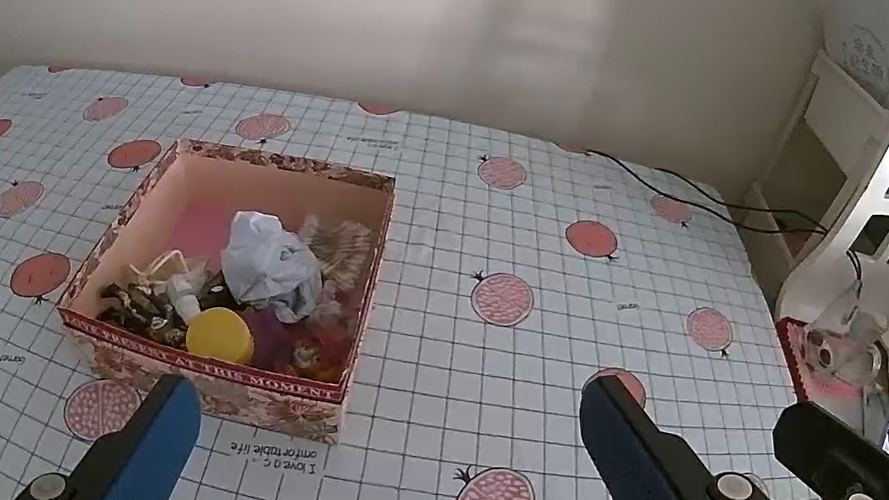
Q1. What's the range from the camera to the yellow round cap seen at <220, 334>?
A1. 34.4 centimetres

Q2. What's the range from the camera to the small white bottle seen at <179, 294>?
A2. 39.6 centimetres

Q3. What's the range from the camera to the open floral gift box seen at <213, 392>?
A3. 35.0 centimetres

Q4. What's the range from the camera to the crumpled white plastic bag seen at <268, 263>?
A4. 41.8 centimetres

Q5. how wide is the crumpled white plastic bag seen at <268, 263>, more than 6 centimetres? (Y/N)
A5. Y

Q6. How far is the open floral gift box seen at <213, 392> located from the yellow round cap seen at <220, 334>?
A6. 4.6 centimetres

